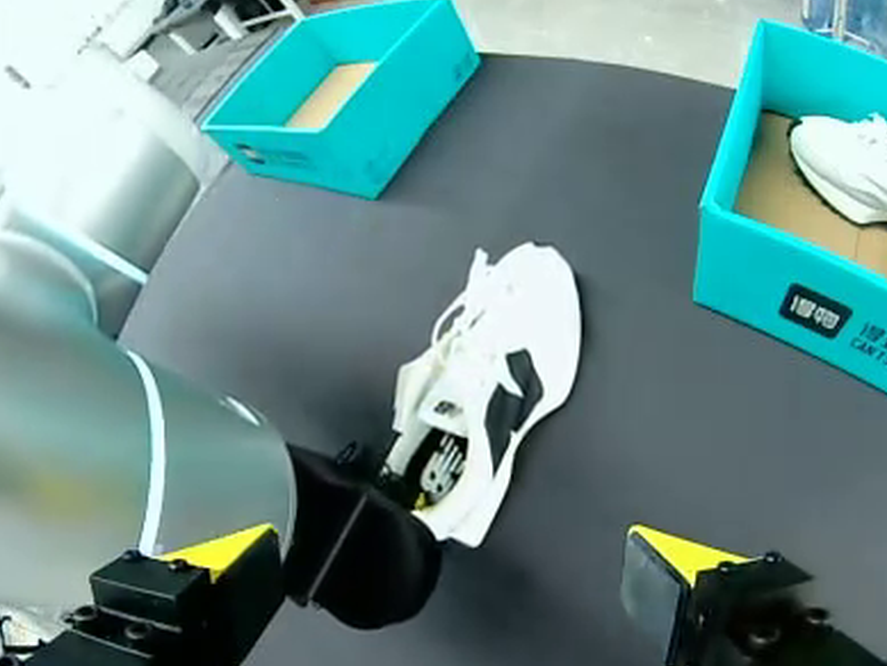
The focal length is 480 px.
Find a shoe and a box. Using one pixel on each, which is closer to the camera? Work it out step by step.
Shoe: at (498, 368), depth ≈ 38.6 cm
Box: at (853, 299), depth ≈ 25.3 cm
Depths: 25.3 < 38.6
Closer to the camera: box
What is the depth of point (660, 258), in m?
0.439
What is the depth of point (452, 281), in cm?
52.2
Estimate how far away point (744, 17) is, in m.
1.450
